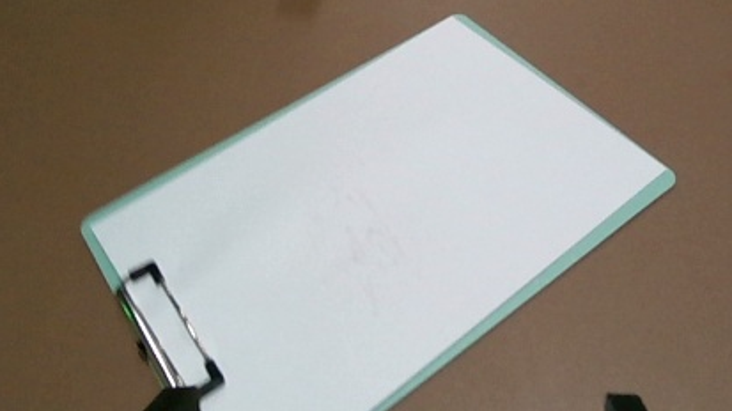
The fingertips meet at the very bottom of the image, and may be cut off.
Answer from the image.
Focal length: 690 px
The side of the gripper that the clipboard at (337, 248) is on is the left.
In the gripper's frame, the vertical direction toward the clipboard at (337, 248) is down.
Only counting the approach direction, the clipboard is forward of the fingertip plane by 9.6 in.
